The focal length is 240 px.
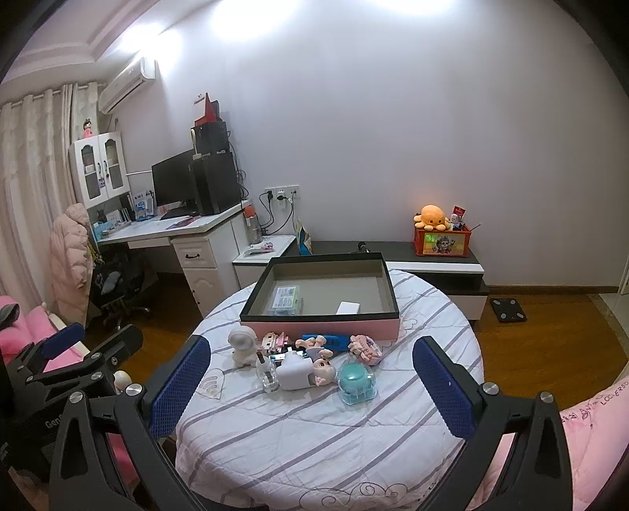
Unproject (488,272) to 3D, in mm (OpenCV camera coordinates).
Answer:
(1274, 20, 1391)

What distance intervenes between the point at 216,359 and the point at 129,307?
6.506 feet

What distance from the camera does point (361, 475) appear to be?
0.200m

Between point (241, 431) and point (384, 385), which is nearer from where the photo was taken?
point (241, 431)

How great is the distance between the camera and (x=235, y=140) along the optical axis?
1.445m

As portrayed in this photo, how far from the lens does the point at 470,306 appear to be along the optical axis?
115.1cm

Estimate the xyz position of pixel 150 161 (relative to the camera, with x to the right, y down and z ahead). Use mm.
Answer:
(-1453, -990, 1696)

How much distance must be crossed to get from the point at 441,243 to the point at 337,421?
1219mm

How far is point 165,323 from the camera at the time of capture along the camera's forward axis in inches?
65.38

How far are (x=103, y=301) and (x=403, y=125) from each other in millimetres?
2461

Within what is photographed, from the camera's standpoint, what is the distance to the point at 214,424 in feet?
0.910

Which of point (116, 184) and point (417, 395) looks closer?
point (417, 395)

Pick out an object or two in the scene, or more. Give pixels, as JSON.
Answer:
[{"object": "white block", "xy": [349, 307]}, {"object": "labelled clear case", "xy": [289, 301]}]

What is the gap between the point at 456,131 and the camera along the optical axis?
1.064 meters

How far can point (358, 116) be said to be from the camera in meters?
1.197

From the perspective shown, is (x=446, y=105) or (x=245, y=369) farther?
(x=446, y=105)

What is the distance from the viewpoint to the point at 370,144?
1.261 metres

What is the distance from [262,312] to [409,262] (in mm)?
971
